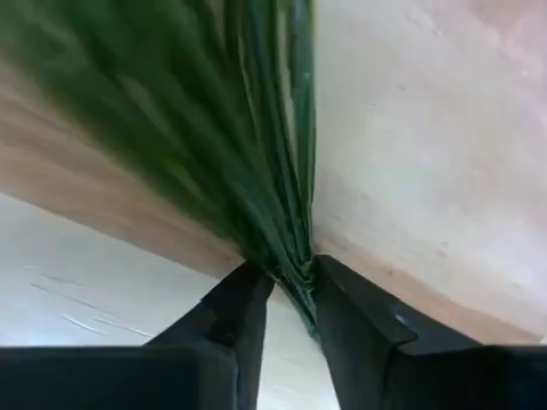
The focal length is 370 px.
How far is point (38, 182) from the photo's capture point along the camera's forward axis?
79 millimetres

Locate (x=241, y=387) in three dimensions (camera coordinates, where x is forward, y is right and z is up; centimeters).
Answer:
(6.1, -0.5, -3.0)

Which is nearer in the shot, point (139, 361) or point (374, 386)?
point (139, 361)

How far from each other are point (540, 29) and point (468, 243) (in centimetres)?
5.9

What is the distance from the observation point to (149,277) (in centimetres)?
9.6

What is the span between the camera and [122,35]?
2.72 inches

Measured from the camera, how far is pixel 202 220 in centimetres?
9.1

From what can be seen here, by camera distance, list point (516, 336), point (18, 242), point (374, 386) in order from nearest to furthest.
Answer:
point (374, 386) < point (18, 242) < point (516, 336)

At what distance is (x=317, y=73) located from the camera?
0.083 m

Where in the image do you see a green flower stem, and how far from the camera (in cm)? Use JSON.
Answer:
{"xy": [271, 171], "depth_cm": 8.8}

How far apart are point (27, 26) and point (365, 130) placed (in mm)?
75

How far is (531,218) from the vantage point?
0.383ft

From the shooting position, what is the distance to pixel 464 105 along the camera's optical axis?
0.095 meters

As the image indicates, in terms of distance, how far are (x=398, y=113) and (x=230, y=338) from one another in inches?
2.61

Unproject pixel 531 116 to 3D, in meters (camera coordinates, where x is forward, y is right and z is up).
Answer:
(0.101, 0.068, 0.023)

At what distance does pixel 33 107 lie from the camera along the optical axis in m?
0.073

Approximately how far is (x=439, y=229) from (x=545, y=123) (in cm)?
3.9
